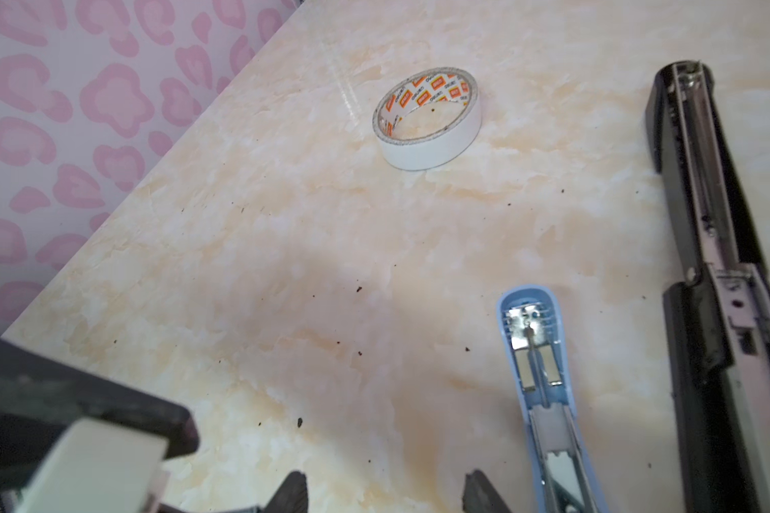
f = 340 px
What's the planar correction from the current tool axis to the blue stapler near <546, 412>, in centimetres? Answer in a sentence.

Move the gripper 7.8 centimetres to the right and 2.9 centimetres down.

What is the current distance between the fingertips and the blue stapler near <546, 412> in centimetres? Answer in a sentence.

Distance is 10.0 centimetres.

